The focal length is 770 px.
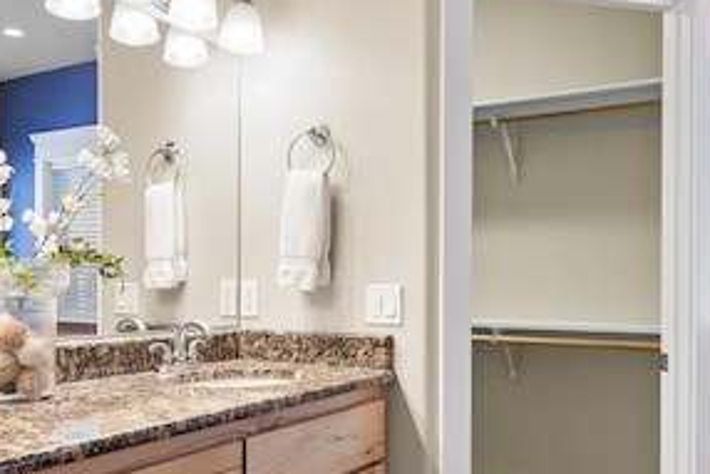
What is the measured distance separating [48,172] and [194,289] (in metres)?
0.64

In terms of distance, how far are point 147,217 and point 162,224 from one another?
0.19 feet

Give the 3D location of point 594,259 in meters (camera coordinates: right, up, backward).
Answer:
(1.05, -0.11, -3.47)

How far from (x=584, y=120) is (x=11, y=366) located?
271cm

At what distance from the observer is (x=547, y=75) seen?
11.8 feet

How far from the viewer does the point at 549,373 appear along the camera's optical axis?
11.7ft

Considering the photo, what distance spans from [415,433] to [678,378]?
83 cm

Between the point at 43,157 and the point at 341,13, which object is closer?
the point at 43,157

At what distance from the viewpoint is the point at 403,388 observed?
6.99ft

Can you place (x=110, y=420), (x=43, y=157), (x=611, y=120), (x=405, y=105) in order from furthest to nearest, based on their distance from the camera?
(x=611, y=120), (x=405, y=105), (x=43, y=157), (x=110, y=420)

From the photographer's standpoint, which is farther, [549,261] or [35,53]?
[549,261]

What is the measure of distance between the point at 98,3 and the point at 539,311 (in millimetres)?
2331

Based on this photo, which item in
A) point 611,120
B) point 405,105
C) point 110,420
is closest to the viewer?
point 110,420

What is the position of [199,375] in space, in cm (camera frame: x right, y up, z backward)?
(-42, -38, -205)

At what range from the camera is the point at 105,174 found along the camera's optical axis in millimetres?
2036

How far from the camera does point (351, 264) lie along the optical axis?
2.25 meters

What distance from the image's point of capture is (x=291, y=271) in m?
2.23

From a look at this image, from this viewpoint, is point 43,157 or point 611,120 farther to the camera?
point 611,120

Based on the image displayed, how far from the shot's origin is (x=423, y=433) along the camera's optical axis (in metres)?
2.10

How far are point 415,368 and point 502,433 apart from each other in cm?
171

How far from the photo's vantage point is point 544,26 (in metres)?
3.63

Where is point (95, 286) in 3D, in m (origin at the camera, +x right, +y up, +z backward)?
(-0.69, -0.14, -2.01)

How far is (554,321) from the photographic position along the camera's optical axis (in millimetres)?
3515
